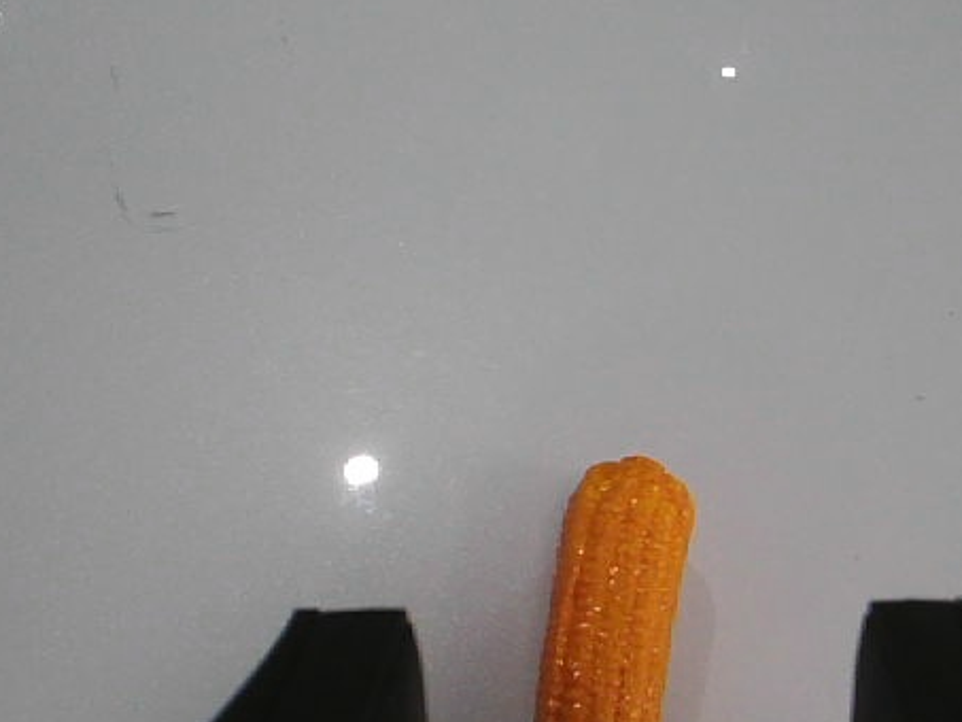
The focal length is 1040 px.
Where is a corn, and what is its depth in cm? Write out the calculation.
Location: (614, 659)
Edges: (542, 654), (668, 675)
Size in the image = √((668 - 542)² + (675 - 654)²) = 128 px
True size ≈ 4.2 cm
Depth = focal length · true size / size in the image = 1040 · 4.2 / 128 = 34.1 cm
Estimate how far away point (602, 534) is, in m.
0.357
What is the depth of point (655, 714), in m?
0.334
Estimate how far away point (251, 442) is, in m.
0.418
